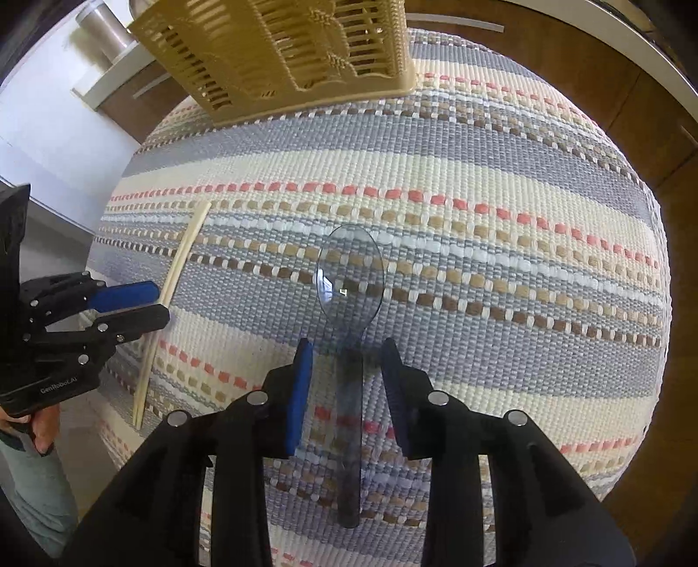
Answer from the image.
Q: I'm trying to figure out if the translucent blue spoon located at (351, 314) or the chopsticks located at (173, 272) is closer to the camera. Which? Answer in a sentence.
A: That would be the translucent blue spoon.
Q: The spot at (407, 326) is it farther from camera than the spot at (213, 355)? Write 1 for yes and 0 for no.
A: 0
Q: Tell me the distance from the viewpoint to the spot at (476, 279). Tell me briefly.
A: Close to 0.126 meters.
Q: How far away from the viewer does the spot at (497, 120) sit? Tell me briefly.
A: 0.142 meters.
